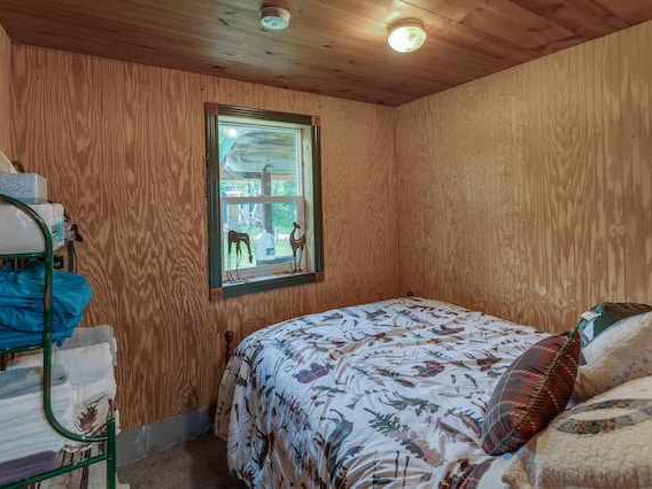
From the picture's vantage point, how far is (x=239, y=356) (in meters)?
2.20

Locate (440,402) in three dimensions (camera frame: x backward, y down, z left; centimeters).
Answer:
(-139, 57, -41)

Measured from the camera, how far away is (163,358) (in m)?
2.45

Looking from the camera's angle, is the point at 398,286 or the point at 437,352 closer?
the point at 437,352

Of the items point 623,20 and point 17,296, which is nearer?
point 17,296

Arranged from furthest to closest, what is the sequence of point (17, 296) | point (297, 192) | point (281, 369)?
point (297, 192)
point (281, 369)
point (17, 296)

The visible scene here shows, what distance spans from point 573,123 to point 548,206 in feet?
1.67

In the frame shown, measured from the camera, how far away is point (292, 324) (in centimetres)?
239

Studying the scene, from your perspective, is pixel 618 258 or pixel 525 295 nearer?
pixel 618 258

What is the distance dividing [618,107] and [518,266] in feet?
3.60

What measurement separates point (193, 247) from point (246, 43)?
4.18ft

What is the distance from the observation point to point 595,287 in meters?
2.28

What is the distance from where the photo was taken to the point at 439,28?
1.99 metres

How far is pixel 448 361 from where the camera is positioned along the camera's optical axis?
5.86ft

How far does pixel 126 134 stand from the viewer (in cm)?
230

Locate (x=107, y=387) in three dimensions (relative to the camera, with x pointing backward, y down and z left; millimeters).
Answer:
(-1289, 477, 729)

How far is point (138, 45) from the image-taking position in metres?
2.08

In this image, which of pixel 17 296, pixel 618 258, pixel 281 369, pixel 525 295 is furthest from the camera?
pixel 525 295

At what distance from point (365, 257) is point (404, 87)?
1.41 m

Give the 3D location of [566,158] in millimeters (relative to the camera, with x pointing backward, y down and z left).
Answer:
(-2346, -524, -1473)

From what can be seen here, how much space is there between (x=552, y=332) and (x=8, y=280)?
2805mm

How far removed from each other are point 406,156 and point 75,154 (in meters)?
2.47

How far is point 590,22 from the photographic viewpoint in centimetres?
199
